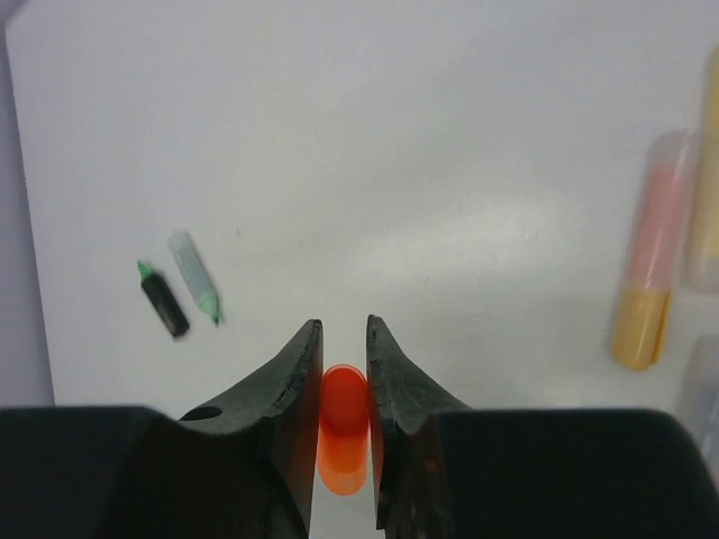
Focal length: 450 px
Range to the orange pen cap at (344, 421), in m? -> 0.126
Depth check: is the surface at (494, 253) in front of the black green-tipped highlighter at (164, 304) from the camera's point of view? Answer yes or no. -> Yes.
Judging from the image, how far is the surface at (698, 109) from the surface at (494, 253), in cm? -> 12.1
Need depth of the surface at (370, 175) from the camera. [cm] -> 31.9
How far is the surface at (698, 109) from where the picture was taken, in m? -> 0.213
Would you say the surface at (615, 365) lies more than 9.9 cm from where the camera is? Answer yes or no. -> Yes.
